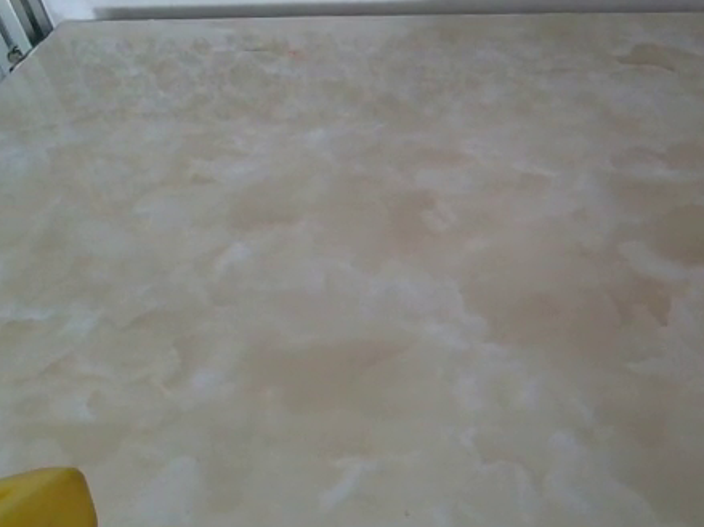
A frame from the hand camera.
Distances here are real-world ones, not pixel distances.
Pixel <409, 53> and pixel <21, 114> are 0.21 m apart.
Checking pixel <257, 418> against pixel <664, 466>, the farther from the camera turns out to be pixel <257, 418>.
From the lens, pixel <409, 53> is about 0.36 m away.
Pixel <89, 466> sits 0.19 m from the camera.
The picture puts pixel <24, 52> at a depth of 0.46 m.
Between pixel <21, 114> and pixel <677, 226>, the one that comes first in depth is pixel <677, 226>.
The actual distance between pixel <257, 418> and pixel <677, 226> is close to 0.17 m.
